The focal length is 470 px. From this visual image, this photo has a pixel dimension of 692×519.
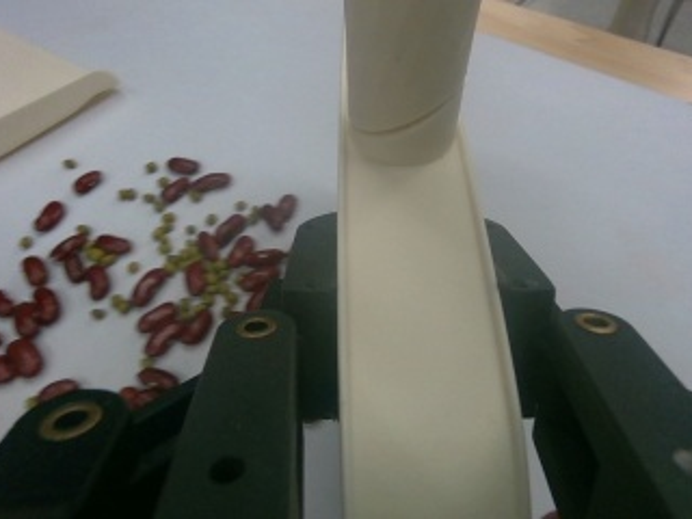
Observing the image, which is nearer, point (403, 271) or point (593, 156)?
point (403, 271)

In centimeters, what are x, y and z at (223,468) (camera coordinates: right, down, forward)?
(-1.3, 2.3, 5.1)

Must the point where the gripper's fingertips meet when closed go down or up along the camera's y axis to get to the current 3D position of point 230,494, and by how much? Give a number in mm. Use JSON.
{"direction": "down", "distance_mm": 17}

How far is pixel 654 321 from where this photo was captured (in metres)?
0.171

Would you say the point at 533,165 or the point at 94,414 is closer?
the point at 94,414

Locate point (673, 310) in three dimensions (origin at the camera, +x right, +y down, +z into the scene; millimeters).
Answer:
(125, 19, 174)

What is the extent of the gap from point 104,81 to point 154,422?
241 mm

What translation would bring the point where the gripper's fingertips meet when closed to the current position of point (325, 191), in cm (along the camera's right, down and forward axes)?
(-2.2, -3.8, 10.3)

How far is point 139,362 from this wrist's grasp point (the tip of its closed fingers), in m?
0.102

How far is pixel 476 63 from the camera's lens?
285mm

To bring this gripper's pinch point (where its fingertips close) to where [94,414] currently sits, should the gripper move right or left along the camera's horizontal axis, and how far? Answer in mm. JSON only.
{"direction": "left", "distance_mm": 46}

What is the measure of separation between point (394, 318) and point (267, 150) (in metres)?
0.177

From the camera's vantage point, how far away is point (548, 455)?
0.244 ft

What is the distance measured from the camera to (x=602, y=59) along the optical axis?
12.74 inches

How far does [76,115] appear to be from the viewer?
251 mm

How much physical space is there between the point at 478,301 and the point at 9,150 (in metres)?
0.246

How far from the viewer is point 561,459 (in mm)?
70

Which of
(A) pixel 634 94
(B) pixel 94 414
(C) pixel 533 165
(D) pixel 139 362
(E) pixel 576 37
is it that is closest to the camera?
(B) pixel 94 414

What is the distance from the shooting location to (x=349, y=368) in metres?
0.071

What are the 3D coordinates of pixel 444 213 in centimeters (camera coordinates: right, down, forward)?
(1.8, -0.8, 8.5)

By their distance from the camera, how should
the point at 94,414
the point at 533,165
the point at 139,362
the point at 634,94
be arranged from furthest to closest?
the point at 634,94 > the point at 533,165 > the point at 139,362 > the point at 94,414

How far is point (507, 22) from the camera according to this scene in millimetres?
355

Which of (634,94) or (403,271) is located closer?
(403,271)

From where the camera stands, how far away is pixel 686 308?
0.572 feet

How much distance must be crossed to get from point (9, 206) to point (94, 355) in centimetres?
9.5

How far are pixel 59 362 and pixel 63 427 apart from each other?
12.0 cm

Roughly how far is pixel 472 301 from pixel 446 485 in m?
0.028
